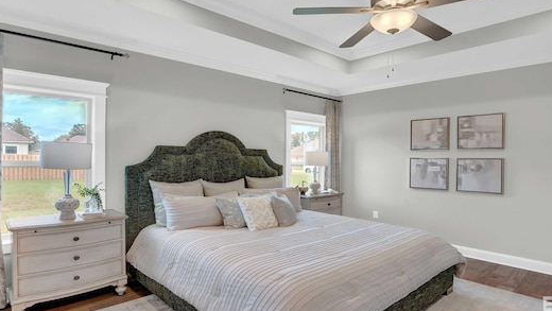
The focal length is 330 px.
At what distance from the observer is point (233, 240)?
2713 millimetres

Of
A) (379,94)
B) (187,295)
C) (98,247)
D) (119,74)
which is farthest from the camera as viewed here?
(379,94)

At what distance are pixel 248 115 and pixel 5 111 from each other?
2652 millimetres

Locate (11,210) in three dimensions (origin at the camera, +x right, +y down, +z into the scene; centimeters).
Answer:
(-243, 51, 304)

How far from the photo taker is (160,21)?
2.96m

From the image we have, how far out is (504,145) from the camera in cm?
417

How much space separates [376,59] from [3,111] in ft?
13.6

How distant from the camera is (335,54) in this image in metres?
4.46

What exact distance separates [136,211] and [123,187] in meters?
0.29

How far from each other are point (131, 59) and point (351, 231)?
288cm

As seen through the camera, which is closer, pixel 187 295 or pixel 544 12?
pixel 187 295

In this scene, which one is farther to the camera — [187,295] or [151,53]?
[151,53]

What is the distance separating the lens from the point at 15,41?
2894 millimetres

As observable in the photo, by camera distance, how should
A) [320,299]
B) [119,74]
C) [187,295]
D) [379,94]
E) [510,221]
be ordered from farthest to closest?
[379,94] → [510,221] → [119,74] → [187,295] → [320,299]

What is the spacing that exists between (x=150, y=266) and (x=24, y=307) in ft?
3.05

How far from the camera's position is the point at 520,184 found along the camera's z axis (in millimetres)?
4074

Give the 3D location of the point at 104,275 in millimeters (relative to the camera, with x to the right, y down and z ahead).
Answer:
(-1539, 1076, 2987)

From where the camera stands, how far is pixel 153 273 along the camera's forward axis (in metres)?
2.89

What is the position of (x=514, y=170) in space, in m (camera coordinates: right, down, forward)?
(2.93, 0.18, 4.12)

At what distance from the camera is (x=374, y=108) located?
5.47 metres

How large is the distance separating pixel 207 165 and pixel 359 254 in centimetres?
222

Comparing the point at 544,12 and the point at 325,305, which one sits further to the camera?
the point at 544,12

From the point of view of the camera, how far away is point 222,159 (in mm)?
4176
